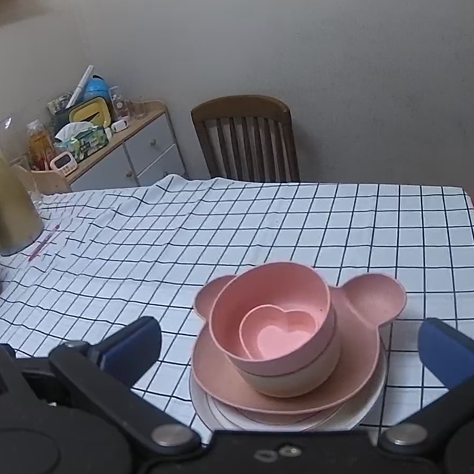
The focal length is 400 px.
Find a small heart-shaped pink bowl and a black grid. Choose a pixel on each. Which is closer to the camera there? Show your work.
Small heart-shaped pink bowl: at (271, 318), depth ≈ 38.7 cm
Black grid: at (126, 255), depth ≈ 67.4 cm
Comparison: 38.7 < 67.4
Answer: small heart-shaped pink bowl
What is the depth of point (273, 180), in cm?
145.2
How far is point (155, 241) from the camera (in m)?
0.70
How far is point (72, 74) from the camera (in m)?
1.36
